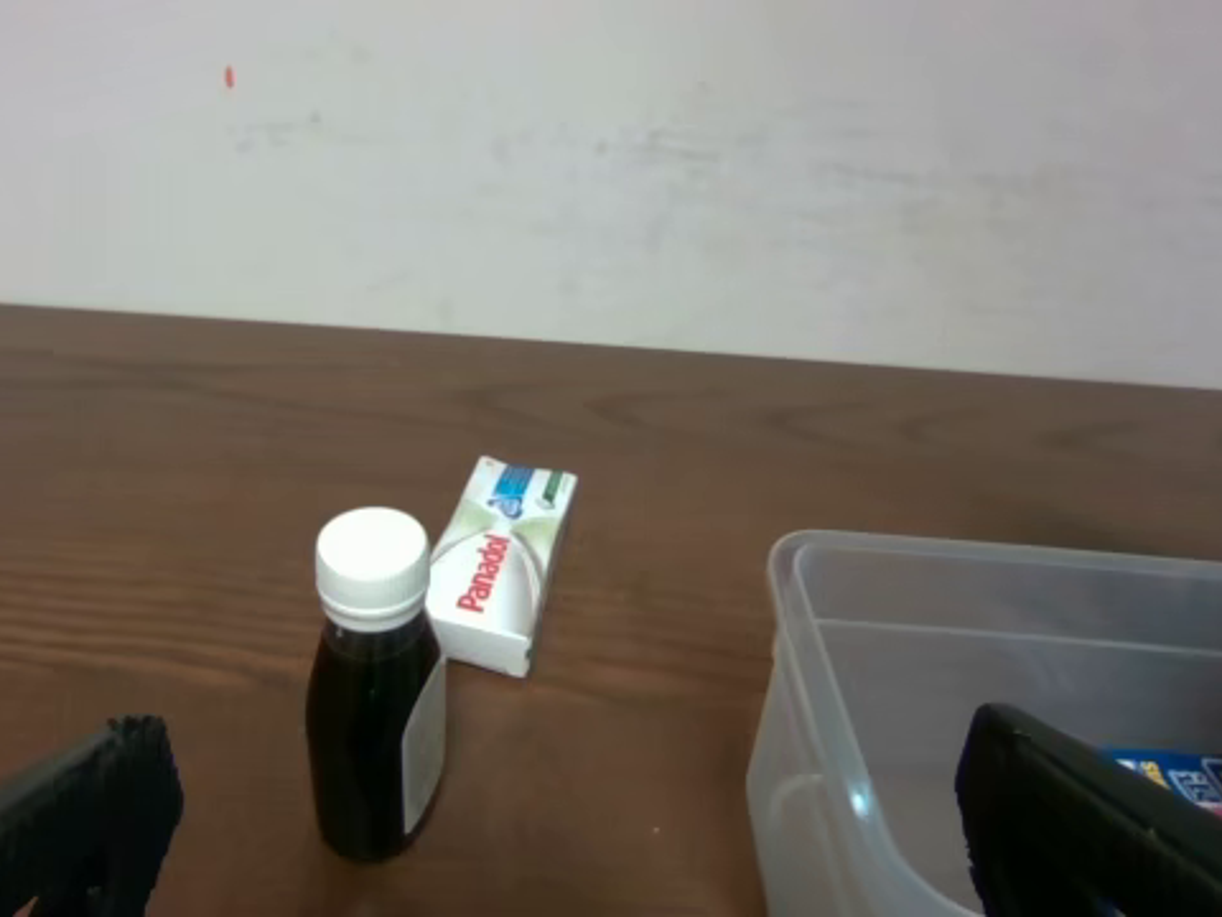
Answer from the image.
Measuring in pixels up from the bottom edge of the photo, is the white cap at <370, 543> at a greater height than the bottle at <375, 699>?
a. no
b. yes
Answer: b.
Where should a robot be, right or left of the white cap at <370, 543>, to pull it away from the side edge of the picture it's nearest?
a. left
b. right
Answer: b.
